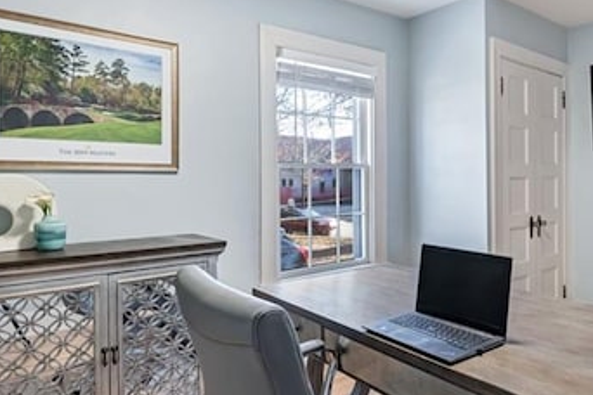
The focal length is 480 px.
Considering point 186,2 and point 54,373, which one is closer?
point 54,373

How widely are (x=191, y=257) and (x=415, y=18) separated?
249 centimetres

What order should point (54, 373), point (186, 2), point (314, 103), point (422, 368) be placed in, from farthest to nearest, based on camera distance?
point (314, 103) → point (186, 2) → point (54, 373) → point (422, 368)

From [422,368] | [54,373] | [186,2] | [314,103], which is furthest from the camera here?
[314,103]

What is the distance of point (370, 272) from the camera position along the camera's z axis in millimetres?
2178

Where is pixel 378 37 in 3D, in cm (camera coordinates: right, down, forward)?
(62, -118, 346)

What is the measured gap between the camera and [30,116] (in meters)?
2.34

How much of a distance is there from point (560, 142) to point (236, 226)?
2668 mm

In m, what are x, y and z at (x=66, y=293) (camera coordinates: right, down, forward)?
(-0.88, 0.38, 2.06)

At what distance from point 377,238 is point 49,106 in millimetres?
2135

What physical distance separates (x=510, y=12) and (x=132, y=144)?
103 inches

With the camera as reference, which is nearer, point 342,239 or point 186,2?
point 186,2

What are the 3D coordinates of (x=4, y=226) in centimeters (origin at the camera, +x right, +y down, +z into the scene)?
(-123, 12, 229)

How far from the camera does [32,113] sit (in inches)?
92.2

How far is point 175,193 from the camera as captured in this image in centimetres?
268

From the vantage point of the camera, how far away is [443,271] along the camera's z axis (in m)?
1.44

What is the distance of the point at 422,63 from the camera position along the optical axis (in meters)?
3.52

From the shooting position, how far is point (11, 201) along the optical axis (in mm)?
2247

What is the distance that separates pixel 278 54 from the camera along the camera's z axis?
3.01 meters

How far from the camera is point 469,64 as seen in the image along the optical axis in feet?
10.3

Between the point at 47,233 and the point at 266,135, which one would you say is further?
the point at 266,135

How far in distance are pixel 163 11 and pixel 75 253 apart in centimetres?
134

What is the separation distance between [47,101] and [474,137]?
2.43m
